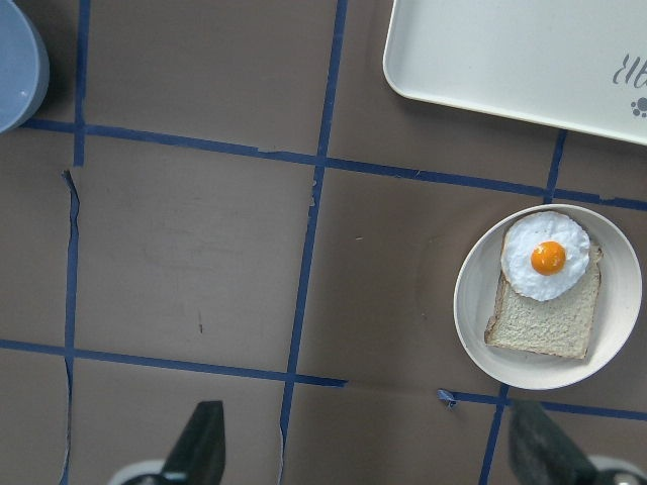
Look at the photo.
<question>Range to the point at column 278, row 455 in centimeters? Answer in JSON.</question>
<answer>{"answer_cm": 53.7}</answer>
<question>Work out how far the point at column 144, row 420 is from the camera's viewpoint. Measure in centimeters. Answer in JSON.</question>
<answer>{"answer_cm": 52.4}</answer>
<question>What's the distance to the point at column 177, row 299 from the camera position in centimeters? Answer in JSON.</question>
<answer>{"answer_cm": 49.9}</answer>
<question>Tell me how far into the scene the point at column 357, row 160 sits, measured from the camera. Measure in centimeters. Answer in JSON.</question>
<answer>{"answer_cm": 47.7}</answer>
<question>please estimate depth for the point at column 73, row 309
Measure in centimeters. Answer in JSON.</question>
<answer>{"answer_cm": 49.8}</answer>
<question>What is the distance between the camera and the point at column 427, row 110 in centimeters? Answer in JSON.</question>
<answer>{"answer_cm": 47.0}</answer>
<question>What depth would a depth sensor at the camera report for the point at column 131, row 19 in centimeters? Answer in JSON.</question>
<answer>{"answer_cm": 44.7}</answer>
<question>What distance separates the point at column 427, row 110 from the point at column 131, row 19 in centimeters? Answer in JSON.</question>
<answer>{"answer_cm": 29.9}</answer>
